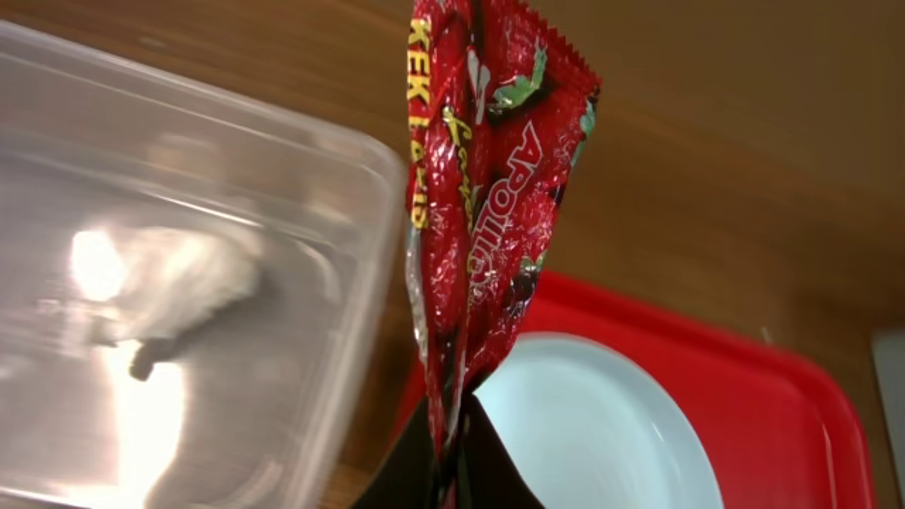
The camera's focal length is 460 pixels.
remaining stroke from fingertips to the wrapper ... 2.2 centimetres
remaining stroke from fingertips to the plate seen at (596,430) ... 12.1 centimetres
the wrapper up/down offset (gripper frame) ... 6.3 centimetres up
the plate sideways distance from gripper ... 8.3 centimetres right
